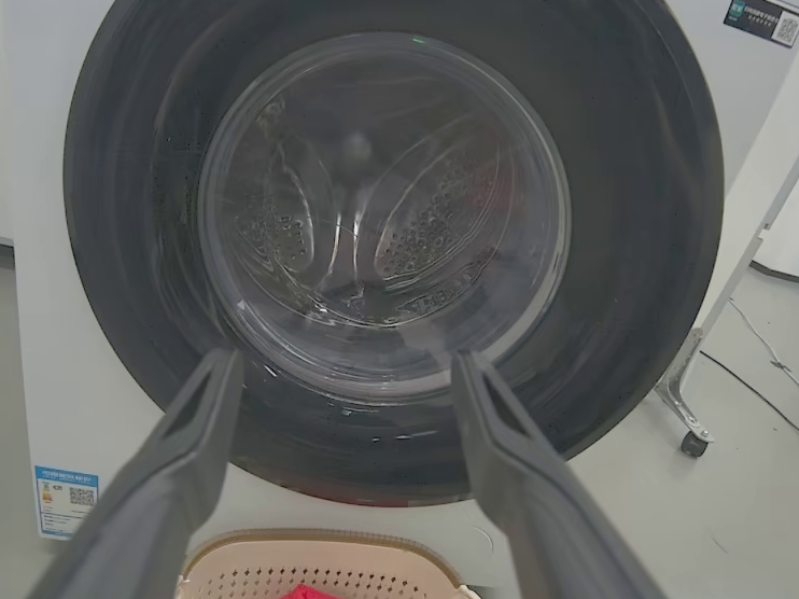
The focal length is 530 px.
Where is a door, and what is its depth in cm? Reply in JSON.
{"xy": [389, 212], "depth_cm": 45.9}
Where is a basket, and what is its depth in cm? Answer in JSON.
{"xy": [335, 577], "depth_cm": 53.6}
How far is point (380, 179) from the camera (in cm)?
44.8
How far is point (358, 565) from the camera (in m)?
0.538
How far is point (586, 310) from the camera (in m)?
0.399
